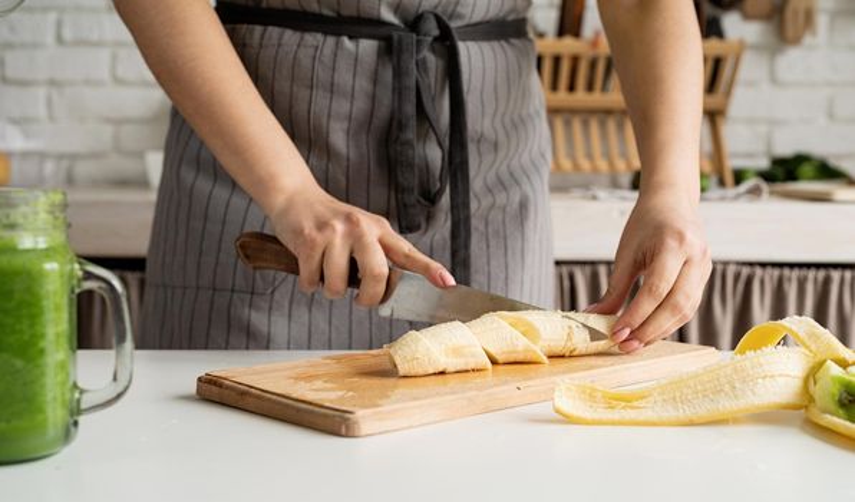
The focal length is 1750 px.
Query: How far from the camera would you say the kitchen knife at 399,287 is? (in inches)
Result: 51.1 in.
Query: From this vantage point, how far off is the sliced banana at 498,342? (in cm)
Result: 124.9 cm.
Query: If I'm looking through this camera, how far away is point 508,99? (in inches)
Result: 65.4 in.
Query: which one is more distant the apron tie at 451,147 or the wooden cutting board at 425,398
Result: The apron tie.
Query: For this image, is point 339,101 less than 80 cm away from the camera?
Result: No.
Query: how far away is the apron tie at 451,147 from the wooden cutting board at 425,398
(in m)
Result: 0.486 m.
